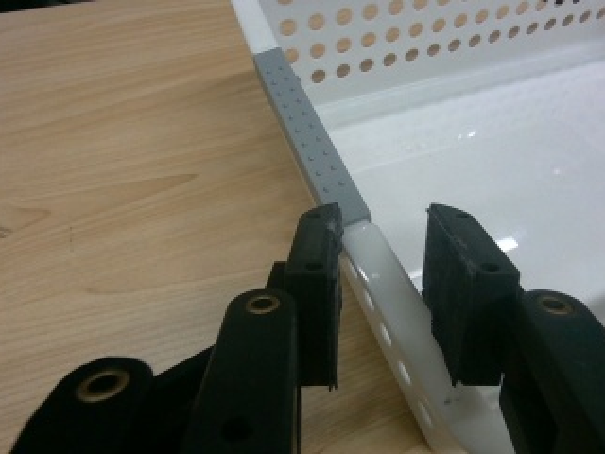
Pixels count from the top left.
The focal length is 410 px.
> If you kept only the pixel columns with index below width / 2, would the part of the basket at pixel (547, 116) still be visible?
(A) yes
(B) no
B
> Would it be wrong to say the part of the basket at pixel (547, 116) is in the right half of the picture?
(A) no
(B) yes
A
